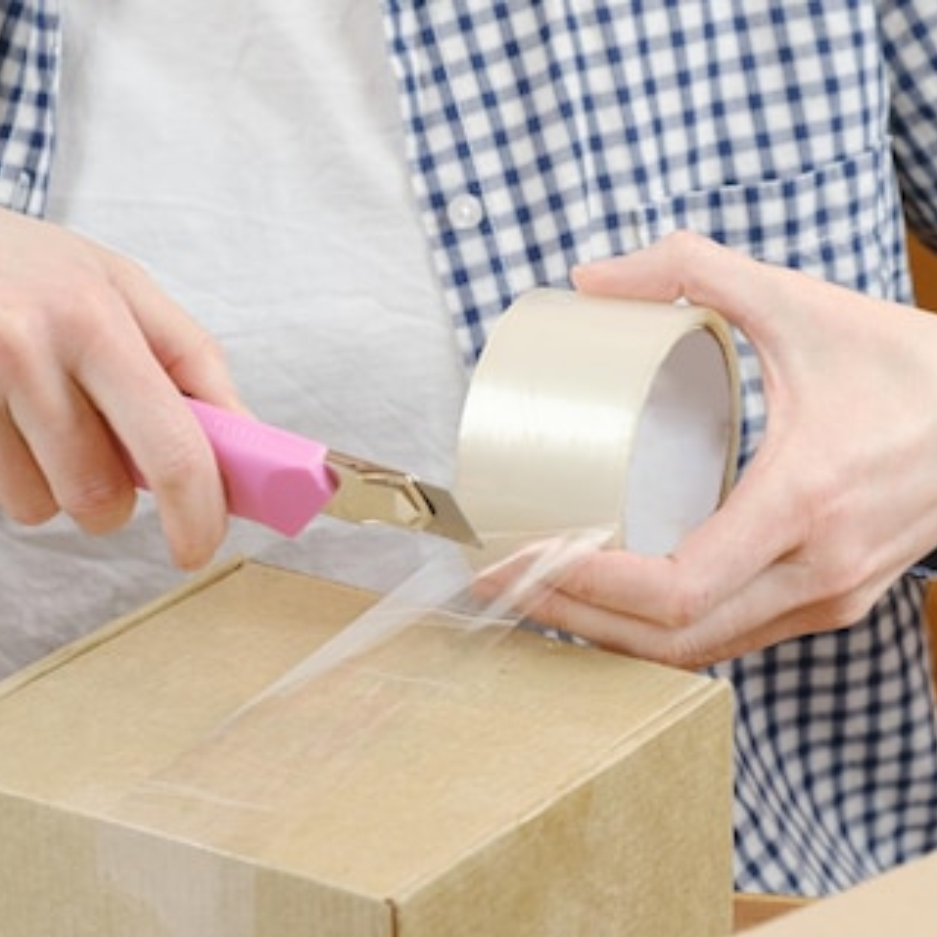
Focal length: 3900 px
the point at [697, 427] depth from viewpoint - 1031 mm
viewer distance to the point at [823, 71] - 1176 mm
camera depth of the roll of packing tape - 945 mm
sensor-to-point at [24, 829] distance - 891 mm
